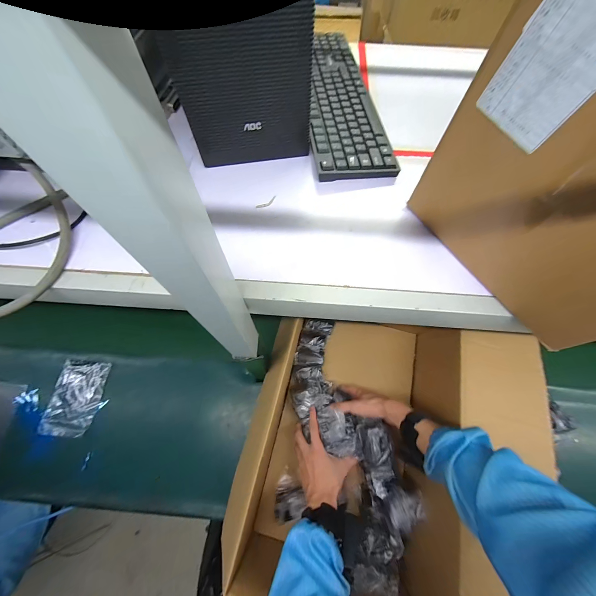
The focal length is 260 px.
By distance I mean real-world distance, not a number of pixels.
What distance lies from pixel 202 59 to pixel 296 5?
4.52 inches

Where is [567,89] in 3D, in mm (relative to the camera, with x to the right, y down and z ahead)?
(194, -150, 184)

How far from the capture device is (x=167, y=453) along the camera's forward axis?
0.67 m

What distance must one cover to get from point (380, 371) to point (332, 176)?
0.48 meters

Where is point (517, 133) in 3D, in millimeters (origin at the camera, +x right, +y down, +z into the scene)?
(189, -142, 221)

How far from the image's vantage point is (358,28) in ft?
2.86

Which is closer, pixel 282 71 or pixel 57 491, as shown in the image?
pixel 282 71

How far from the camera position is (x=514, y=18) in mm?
194

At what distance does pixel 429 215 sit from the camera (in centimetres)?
34.3

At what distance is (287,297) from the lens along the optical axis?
312mm

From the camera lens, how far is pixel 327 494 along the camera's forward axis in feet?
1.48

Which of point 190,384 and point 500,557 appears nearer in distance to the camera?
point 500,557

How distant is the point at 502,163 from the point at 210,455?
80.2 cm

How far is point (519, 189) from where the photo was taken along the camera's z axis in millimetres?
244

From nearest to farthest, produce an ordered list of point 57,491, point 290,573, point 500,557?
point 500,557, point 290,573, point 57,491

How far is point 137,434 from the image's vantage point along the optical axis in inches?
26.70

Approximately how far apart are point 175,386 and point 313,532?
0.51 m

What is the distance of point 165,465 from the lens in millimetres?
660

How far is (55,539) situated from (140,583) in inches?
16.53

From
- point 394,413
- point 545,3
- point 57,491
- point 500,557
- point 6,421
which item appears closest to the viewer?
point 545,3

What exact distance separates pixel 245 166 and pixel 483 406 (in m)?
0.57

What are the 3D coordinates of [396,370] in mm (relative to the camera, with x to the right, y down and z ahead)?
(248, 184, 648)

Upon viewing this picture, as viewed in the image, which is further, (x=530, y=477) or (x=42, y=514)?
(x=42, y=514)
